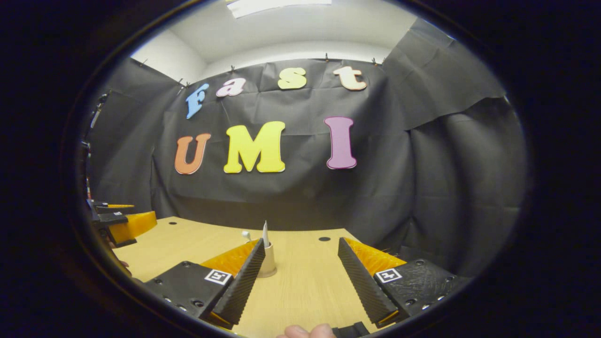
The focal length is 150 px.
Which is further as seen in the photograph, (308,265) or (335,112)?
(335,112)

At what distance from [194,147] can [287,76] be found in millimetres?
848

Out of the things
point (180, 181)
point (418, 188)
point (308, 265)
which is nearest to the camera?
point (308, 265)

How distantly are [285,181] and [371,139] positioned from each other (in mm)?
515

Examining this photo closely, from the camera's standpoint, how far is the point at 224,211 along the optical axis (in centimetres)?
75.5

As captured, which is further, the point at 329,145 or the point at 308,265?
the point at 329,145

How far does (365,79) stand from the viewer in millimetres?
738

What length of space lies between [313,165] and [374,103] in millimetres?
555

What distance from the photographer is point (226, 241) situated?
550 millimetres

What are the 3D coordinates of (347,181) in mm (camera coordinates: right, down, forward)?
(226, 44, 721)

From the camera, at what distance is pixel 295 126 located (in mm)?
774

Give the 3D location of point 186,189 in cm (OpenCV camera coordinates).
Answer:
(-77.2, 11.6, 77.9)

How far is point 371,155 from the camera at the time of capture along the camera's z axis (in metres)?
0.712

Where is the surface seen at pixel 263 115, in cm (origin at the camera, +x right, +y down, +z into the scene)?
(-22.8, -39.6, 81.1)

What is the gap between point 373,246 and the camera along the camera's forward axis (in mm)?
683

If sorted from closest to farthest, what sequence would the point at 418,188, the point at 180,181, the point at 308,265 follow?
the point at 308,265, the point at 418,188, the point at 180,181

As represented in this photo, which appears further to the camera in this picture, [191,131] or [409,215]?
[191,131]

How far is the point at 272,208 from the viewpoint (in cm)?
74.7

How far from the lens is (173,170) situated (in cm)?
80.5

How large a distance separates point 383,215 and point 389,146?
42.0 centimetres

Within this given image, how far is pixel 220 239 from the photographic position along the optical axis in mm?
568

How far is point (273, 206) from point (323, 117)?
59.7 cm

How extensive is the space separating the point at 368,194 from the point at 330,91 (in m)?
0.711
